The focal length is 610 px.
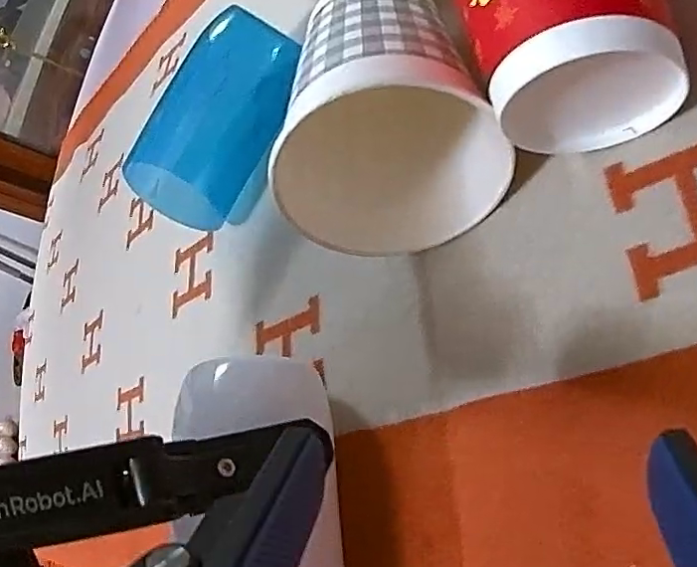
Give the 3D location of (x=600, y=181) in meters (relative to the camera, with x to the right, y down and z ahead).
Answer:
(0.072, -0.030, 0.164)

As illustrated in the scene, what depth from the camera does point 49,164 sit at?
1326 millimetres

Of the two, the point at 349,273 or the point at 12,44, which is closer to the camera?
the point at 349,273

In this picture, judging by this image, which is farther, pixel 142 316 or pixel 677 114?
pixel 142 316

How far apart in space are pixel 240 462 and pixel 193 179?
6.47 inches

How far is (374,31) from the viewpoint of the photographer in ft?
0.559

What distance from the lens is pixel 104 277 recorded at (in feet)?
1.518

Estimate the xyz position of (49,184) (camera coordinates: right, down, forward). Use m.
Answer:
(-0.757, -0.236, 1.374)

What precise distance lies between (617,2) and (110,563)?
1.361ft

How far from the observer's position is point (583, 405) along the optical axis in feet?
0.501

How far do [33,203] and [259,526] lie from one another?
1516 millimetres

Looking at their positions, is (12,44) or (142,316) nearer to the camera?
(142,316)

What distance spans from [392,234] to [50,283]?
0.539m

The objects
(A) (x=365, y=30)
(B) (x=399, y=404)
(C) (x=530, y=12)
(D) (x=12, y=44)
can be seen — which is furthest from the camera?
(D) (x=12, y=44)

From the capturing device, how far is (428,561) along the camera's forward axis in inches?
7.01

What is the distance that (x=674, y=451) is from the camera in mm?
95

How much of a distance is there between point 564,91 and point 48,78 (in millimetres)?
1267

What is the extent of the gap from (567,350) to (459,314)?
0.134 ft

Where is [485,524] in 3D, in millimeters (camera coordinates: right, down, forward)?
(38, 71, 166)

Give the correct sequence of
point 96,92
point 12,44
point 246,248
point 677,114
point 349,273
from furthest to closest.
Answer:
point 12,44, point 96,92, point 246,248, point 349,273, point 677,114

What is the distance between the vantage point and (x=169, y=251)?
0.373m

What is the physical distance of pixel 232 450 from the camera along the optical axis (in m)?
0.162

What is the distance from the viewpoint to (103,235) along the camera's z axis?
490 mm
